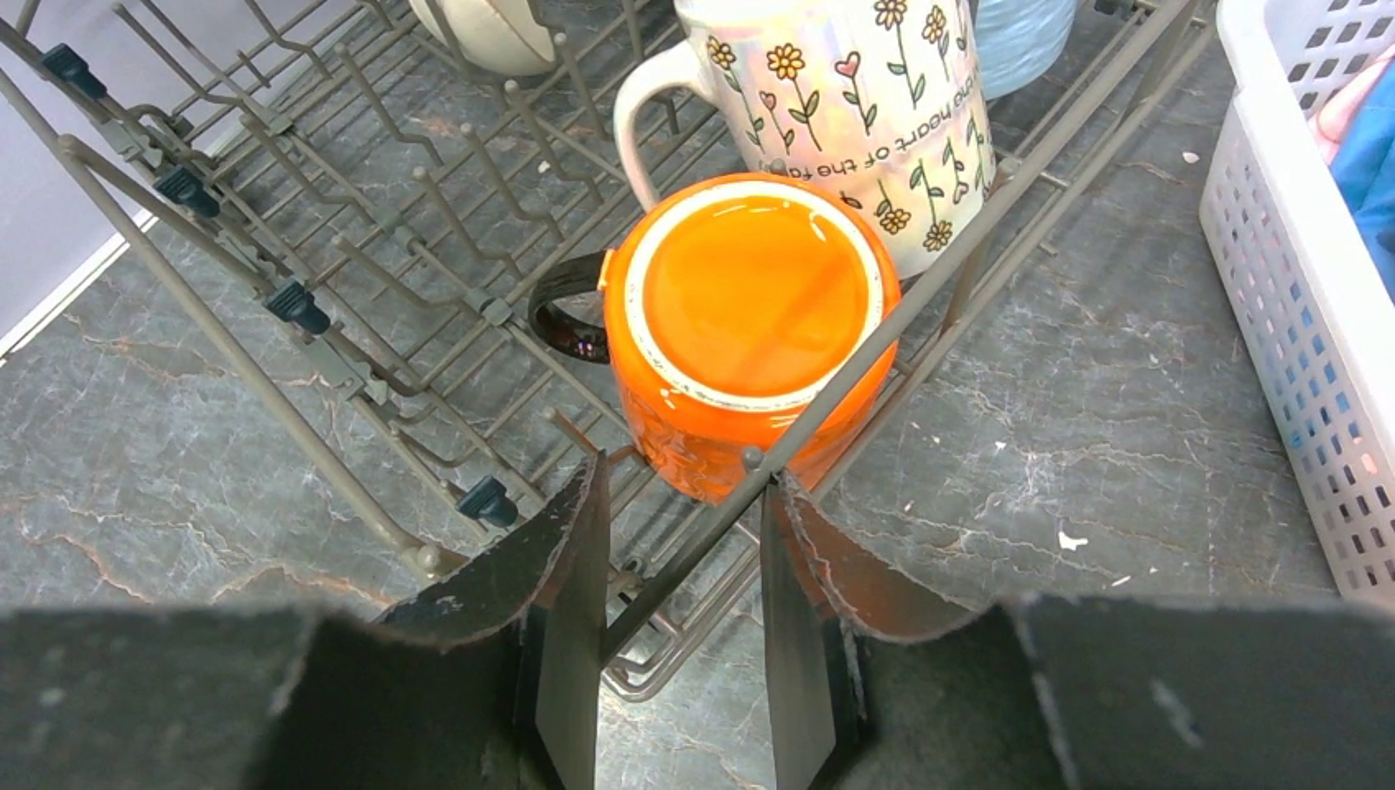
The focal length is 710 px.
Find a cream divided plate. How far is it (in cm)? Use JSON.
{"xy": [505, 41], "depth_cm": 34.3}
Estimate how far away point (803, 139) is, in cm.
23.1
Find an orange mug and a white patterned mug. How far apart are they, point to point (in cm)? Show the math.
Orange mug: at (747, 288), depth ≈ 20.2 cm
White patterned mug: at (834, 78), depth ≈ 21.4 cm
Gap across the image ≈ 7.1 cm
Depth gap = 21.4 - 20.2 = 1.2 cm
Straight-line distance = √(gap across the image² + depth gap²) = √(7.1² + 1.2²) = 7.2 cm
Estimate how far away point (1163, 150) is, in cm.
33.9
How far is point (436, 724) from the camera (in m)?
0.05
